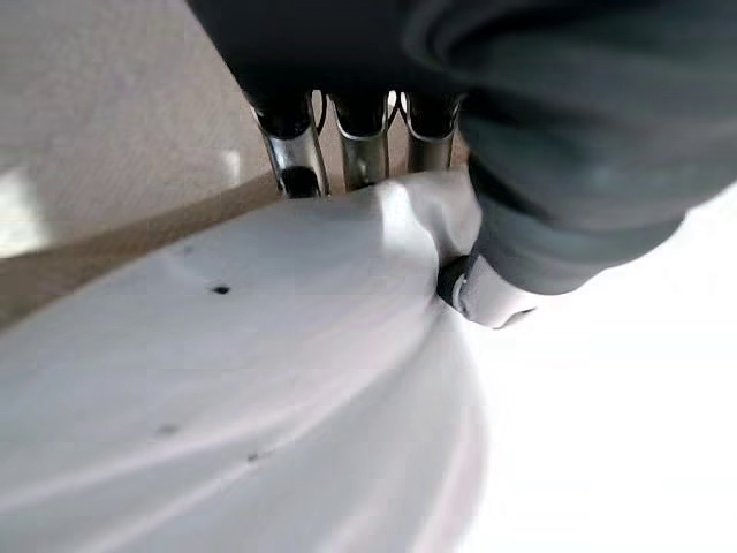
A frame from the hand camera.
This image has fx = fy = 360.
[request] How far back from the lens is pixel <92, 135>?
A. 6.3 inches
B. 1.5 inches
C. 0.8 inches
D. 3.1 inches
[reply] A.
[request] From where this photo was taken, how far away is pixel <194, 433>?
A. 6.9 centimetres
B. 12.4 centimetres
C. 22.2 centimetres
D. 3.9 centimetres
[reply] B.
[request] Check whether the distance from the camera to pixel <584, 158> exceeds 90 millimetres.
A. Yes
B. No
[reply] B.
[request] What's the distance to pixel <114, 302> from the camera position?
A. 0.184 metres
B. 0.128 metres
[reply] B.
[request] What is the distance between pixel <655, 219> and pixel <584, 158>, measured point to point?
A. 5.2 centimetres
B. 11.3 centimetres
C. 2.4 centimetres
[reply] C.
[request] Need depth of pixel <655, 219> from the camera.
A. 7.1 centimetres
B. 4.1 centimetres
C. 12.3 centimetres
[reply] A.
